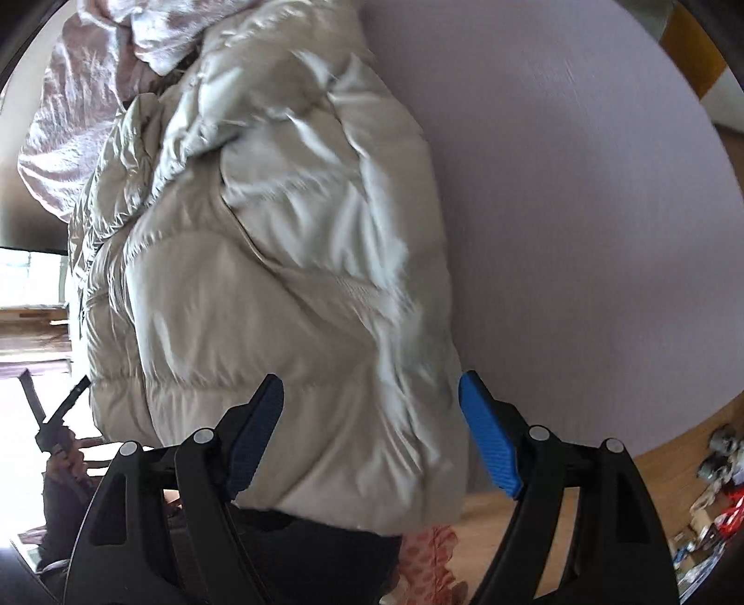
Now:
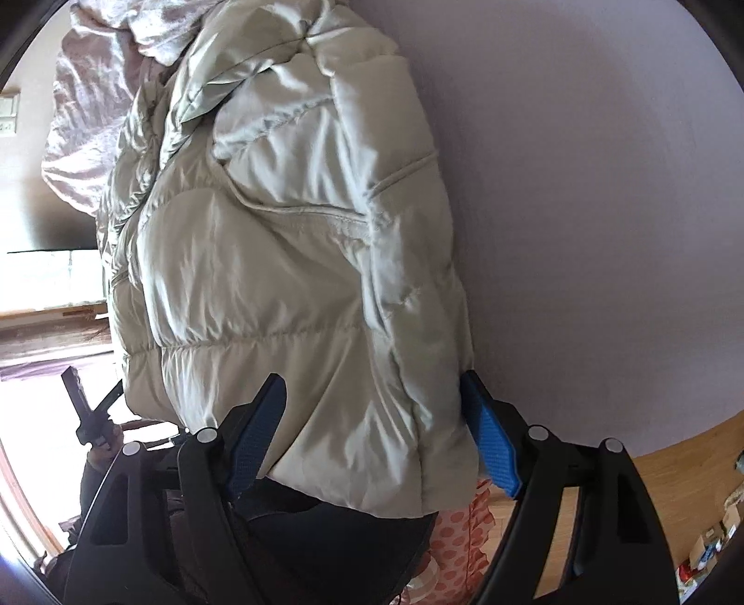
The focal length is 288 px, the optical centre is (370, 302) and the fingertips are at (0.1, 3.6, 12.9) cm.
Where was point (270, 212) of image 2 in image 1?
[288, 271]
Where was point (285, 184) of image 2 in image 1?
[307, 251]
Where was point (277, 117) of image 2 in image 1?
[301, 180]
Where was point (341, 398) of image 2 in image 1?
[354, 441]
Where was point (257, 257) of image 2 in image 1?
[274, 311]
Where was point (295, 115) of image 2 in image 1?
[321, 183]
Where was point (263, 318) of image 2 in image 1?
[280, 371]
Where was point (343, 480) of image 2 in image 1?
[355, 506]
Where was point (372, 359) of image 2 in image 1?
[382, 408]
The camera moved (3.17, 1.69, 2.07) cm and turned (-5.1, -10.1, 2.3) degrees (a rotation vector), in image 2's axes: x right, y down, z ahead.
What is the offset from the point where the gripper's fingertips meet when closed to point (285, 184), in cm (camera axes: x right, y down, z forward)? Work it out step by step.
In image 1: (307, 251)
Lens distortion: too large to triangulate
Depth by eye ≈ 12.4 cm
Right of the camera ≈ -4.0 cm
Down from the camera ≈ -5.6 cm
From the fingertips = (right, down, depth) - fingertips = (-4.0, -5.6, 12.4) - (0.1, 3.6, 12.9) = (-4.1, -9.2, -0.5) cm
Between the fingers? no
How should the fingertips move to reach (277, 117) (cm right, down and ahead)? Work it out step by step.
In image 1: (301, 180)
Lens distortion: too large to triangulate
Depth by eye ≈ 11.9 cm
Right of the camera ≈ -4.7 cm
Down from the camera ≈ -9.5 cm
From the fingertips = (right, down, depth) - fingertips = (-4.7, -9.5, 11.9) - (0.1, 3.6, 12.9) = (-4.8, -13.1, -1.0) cm
Between the fingers? no
